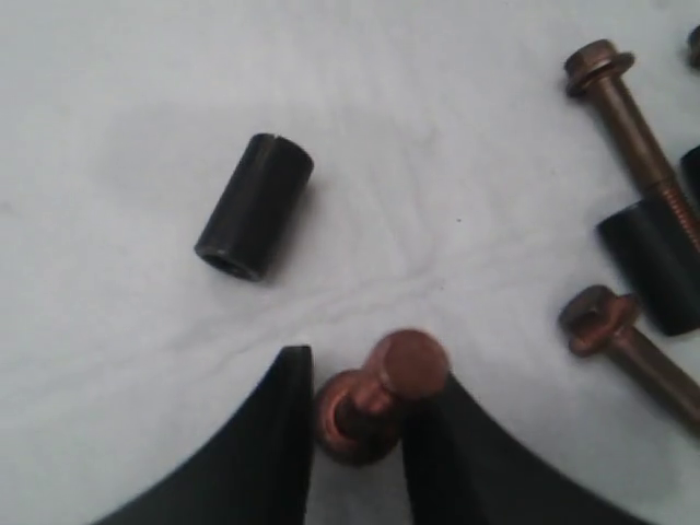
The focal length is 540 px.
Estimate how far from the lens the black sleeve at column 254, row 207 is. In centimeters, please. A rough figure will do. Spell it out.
thirteen centimetres
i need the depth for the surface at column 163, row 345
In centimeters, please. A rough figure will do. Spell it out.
thirteen centimetres
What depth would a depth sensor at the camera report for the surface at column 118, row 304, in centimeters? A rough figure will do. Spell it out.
thirteen centimetres
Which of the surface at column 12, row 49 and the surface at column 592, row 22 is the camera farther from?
the surface at column 592, row 22
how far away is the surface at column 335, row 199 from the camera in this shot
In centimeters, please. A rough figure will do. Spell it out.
fifteen centimetres
